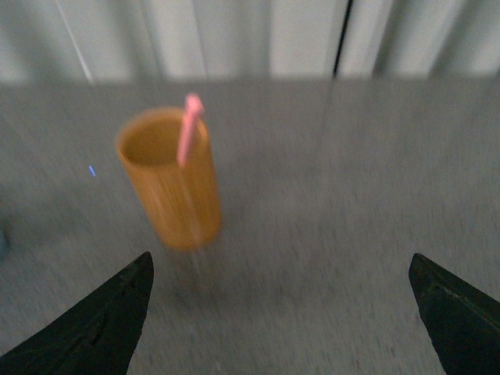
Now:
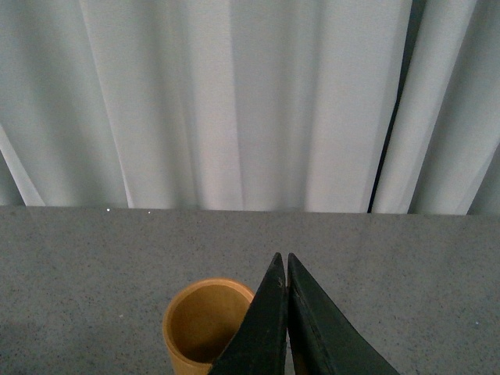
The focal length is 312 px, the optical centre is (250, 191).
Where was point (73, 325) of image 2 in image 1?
[47, 179]
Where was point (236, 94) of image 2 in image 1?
out of view
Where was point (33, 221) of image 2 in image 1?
out of view
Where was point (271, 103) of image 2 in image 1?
out of view
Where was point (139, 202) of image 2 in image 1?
[97, 71]
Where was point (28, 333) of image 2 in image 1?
[6, 188]
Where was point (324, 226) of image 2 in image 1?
[286, 88]
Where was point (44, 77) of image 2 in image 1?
out of view
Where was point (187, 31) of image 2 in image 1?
out of view
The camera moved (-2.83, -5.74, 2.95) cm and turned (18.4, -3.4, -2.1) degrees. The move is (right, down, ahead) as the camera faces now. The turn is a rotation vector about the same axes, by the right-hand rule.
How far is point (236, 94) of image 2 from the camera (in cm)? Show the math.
In image 1: out of view, so can't triangulate
Depth by eye ≈ 45.1 cm
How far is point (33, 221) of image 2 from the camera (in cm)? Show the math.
In image 1: out of view, so can't triangulate
Depth by eye ≈ 55.7 cm
